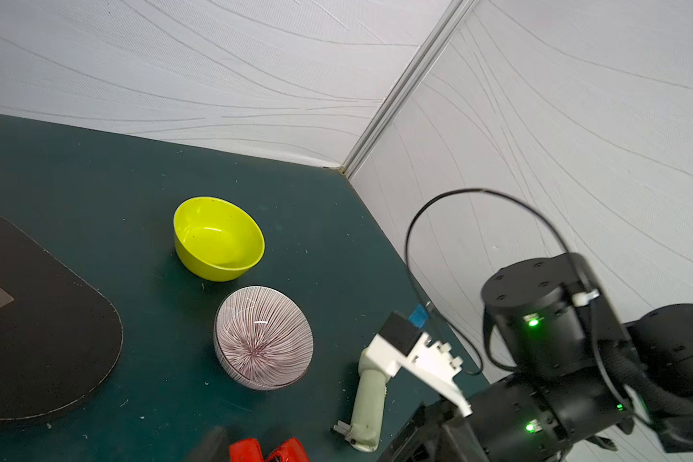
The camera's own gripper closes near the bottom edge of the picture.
Operator: How far does the hand need to go straight ahead to be even with the striped bowl @ [263, 333], in cm?
Robot: 24.8
Operator: sideways move needed to align with the striped bowl @ [263, 333], in cm? Count right as positive.
Robot: -8.3
